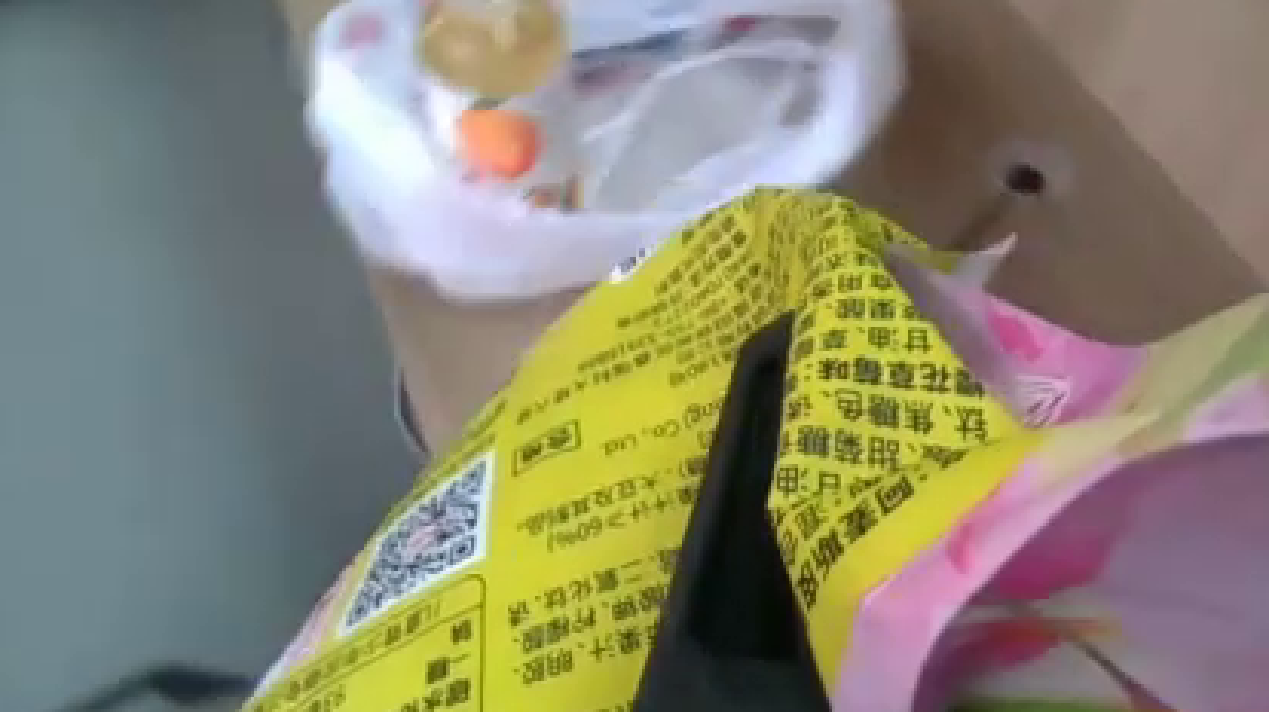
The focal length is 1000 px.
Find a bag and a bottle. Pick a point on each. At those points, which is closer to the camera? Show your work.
Bag: pixel (738, 53), depth ≈ 65.5 cm
Bottle: pixel (493, 47), depth ≈ 44.5 cm
Compare the depths: 44.5 < 65.5
Closer to the camera: bottle
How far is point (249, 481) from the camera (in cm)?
124.5
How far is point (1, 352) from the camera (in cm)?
130.2
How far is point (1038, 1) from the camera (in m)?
0.682
